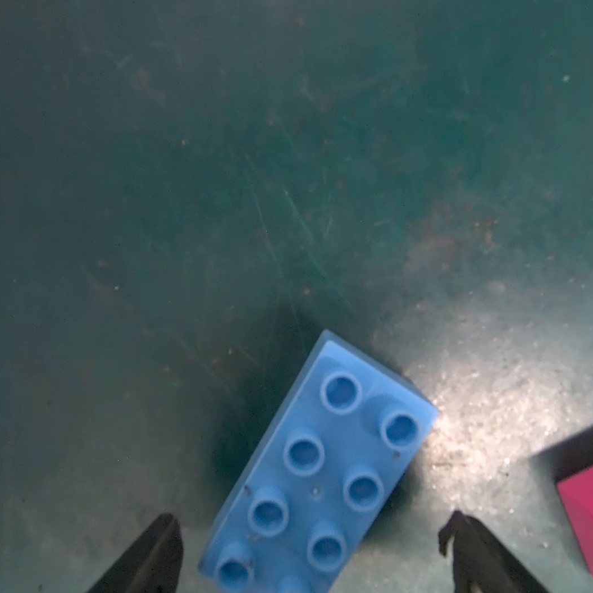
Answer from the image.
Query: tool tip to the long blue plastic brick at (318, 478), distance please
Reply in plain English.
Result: From the fingertips, the distance to the long blue plastic brick at (318, 478) comes to 21 millimetres.
